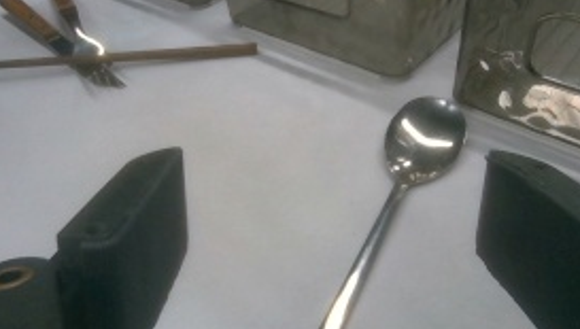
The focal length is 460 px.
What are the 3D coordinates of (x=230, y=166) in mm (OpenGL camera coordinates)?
(-30, -1, -234)

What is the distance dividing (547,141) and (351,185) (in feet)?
0.315

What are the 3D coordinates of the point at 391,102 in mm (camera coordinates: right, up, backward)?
(56, 34, -254)

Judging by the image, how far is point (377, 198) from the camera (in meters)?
0.208

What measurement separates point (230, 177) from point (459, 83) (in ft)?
0.412

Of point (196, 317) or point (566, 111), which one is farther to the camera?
point (566, 111)

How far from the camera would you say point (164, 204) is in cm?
8.1

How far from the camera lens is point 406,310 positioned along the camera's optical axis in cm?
16.9

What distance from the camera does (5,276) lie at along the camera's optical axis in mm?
62

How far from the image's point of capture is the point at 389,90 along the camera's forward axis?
262 mm

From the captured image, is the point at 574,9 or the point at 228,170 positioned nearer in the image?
the point at 574,9

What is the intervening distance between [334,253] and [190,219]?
6.9cm

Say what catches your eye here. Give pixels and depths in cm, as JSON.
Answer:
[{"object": "spoon", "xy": [419, 141], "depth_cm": 22.3}]

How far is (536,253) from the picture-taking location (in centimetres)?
8.4

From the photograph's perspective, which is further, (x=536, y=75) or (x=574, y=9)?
(x=536, y=75)

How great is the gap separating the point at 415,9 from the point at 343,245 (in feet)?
0.433

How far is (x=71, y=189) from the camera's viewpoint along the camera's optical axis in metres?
0.236

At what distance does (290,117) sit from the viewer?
256mm
